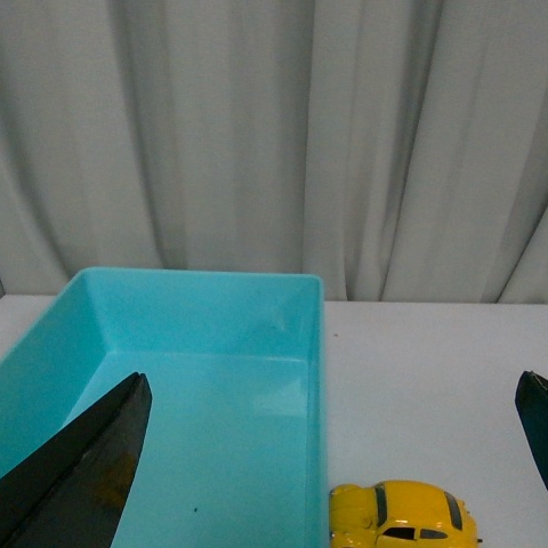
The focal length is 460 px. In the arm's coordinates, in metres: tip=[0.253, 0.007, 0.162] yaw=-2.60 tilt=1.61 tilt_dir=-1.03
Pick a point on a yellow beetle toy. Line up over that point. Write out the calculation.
Yellow beetle toy: pixel (404, 514)
Going straight down, the gripper lands: below the picture
Gap right in the picture ≈ 0.076 m
Gap up in the picture ≈ 0.114 m
Picture right, in the arm's axes = (cos(yaw), sin(yaw)) = (cos(-2.60), sin(-2.60)) = (-0.857, -0.516)
Picture up, in the arm's axes = (-sin(yaw), cos(yaw)) = (0.516, -0.857)
Move = gap right × picture right + gap up × picture up = 0.076 × (-0.857, -0.516) + 0.114 × (0.516, -0.857) = (-0.006, -0.137) m
New position = tip + move = (0.253, 0.007) + (-0.006, -0.137) = (0.247, -0.130) m
Length of the move = √((-0.006)² + (-0.137)²) = 0.137 m
Already lined up (within 0.02 m)? 0.137 ≥ 0.02, so no
